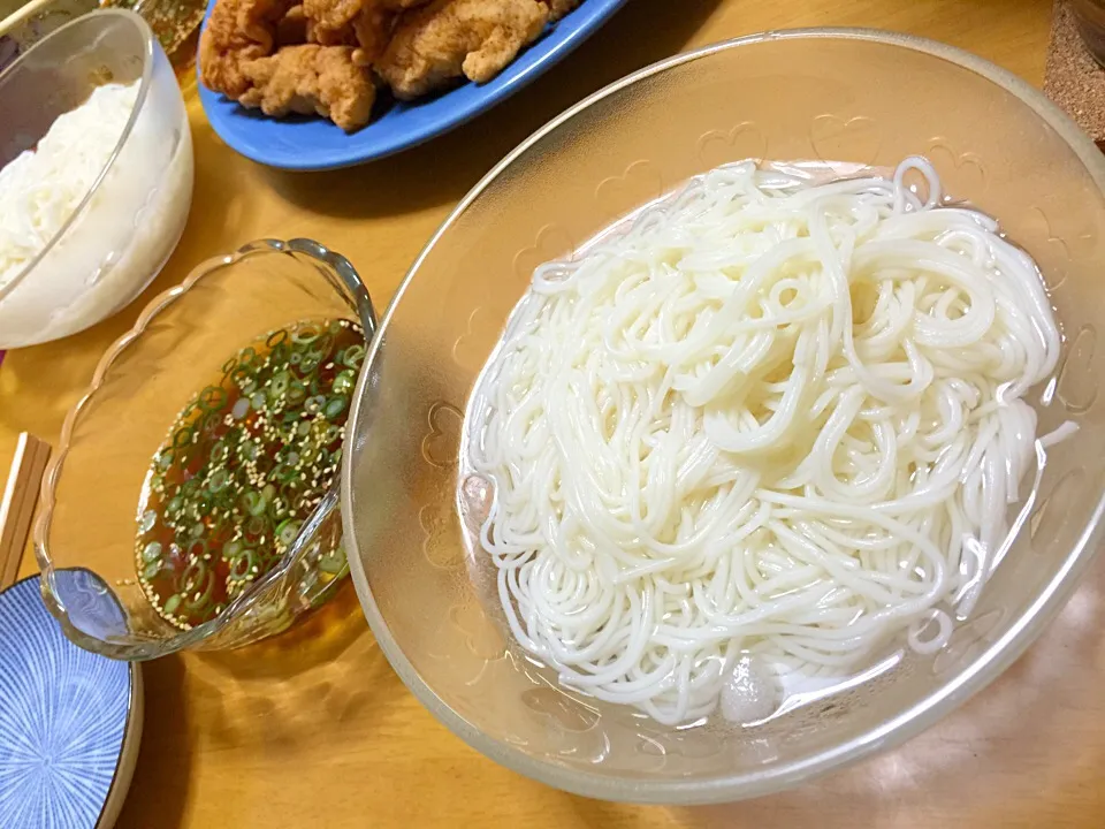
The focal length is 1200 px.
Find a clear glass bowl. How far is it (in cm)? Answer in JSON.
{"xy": [138, 433], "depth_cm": 37.0}
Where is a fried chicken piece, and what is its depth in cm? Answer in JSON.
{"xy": [311, 84], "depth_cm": 39.2}
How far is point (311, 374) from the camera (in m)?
0.357
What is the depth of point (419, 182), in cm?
38.8
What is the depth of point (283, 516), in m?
0.338
